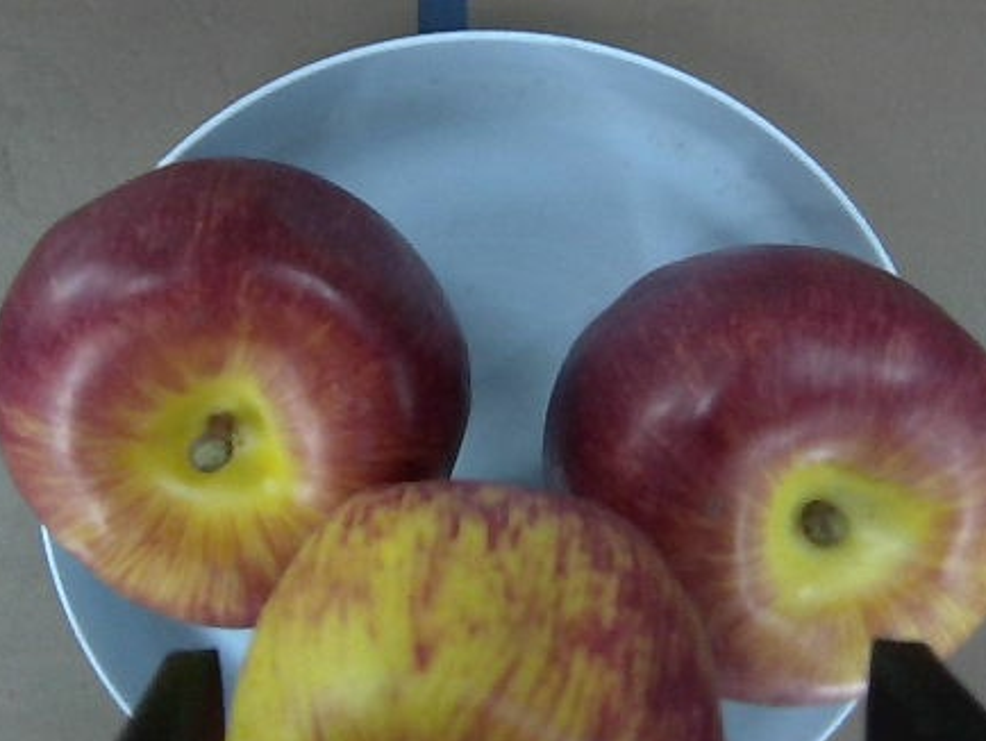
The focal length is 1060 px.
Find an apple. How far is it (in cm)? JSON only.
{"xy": [226, 351], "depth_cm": 15.6}
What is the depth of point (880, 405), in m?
0.158
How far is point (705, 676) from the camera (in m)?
0.121
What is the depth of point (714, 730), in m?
0.117
